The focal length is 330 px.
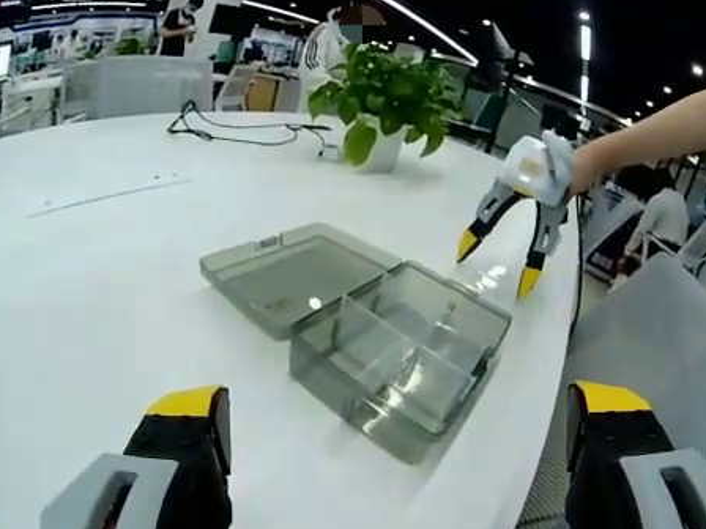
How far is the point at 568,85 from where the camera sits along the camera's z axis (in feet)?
13.33

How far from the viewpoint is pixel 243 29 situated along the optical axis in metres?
2.95

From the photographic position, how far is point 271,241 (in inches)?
12.77

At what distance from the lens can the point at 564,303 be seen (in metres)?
0.41

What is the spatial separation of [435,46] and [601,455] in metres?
5.77

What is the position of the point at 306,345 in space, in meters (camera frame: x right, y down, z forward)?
(-0.029, 0.049, 0.197)

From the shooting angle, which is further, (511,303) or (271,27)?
(271,27)

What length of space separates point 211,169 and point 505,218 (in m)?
0.61

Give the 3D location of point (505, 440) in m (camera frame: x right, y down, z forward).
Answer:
(0.109, 0.135, 0.205)

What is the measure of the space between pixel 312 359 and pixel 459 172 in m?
0.94

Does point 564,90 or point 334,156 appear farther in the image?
point 564,90

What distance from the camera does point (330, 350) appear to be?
0.26m

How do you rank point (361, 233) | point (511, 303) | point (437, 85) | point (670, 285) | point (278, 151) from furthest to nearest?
point (278, 151)
point (437, 85)
point (361, 233)
point (511, 303)
point (670, 285)

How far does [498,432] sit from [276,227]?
0.34m

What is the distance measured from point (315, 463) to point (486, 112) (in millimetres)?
2214

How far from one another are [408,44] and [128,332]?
5.61m

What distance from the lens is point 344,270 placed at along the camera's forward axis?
0.32 m

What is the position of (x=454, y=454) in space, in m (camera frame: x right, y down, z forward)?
(0.065, 0.131, 0.192)

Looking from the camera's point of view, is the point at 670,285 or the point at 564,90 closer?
the point at 670,285

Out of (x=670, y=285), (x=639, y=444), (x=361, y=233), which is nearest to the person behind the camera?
(x=639, y=444)

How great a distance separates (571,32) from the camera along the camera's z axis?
292.3 cm

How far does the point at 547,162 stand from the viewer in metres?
0.28

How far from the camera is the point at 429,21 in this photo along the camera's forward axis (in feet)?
13.25
